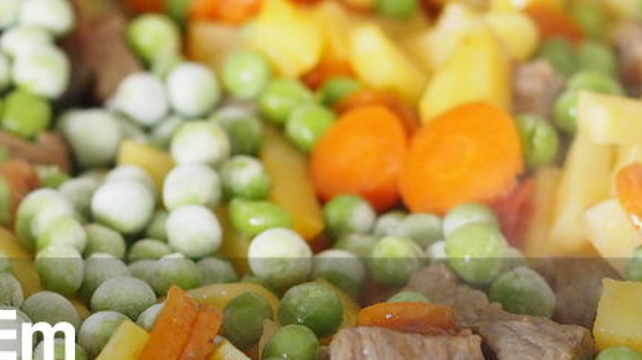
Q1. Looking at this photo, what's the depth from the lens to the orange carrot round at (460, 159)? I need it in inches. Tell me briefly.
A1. Depth: 18.5 inches.

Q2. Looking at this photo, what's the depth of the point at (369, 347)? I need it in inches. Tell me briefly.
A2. Depth: 15.8 inches.

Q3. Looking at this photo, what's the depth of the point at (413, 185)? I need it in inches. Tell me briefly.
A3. Depth: 18.7 inches.

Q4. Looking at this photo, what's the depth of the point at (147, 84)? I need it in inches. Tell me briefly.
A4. Depth: 19.6 inches.

